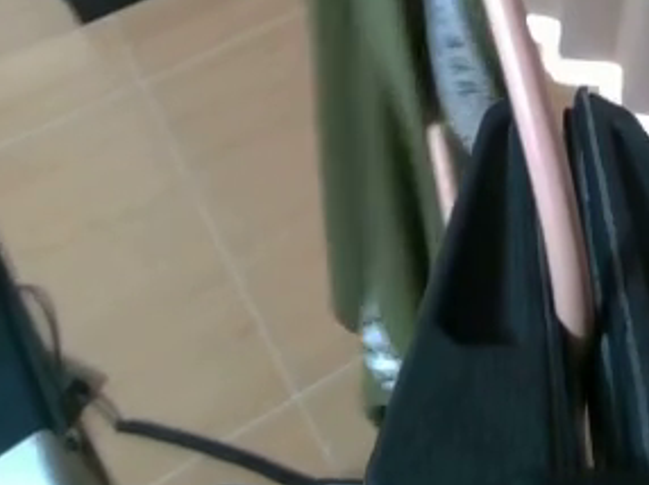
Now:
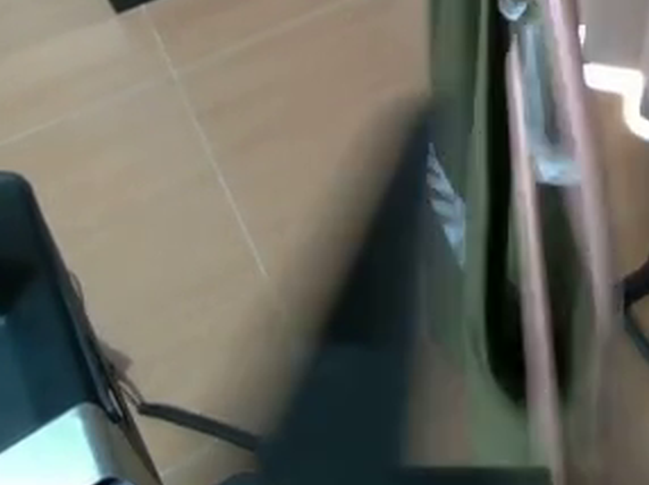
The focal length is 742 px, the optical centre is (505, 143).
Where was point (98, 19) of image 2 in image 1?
[62, 31]
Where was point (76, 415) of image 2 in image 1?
[32, 443]
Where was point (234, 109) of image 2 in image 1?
[204, 119]
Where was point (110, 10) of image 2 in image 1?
[73, 21]
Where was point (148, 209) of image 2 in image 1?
[119, 223]
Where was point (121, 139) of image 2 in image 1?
[89, 153]
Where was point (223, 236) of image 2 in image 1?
[197, 248]
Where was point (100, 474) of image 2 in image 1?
out of view
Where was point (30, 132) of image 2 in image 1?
out of view
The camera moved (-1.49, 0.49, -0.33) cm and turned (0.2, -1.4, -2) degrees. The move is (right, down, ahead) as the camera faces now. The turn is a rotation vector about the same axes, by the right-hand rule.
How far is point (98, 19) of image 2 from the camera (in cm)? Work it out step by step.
Same point in image 1: (62, 31)
Lens distortion: small
Without the rotation = (62, 31) rotated by (-0.2, 1.4, 2) degrees = (91, 20)
Shift in x = 91 - 98 = -7 px, too small to triangulate
Depth by eye ≈ 173.2 cm
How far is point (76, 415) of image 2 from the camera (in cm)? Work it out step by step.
Same point in image 1: (32, 443)
Lens distortion: too large to triangulate
Depth by eye ≈ 41.7 cm
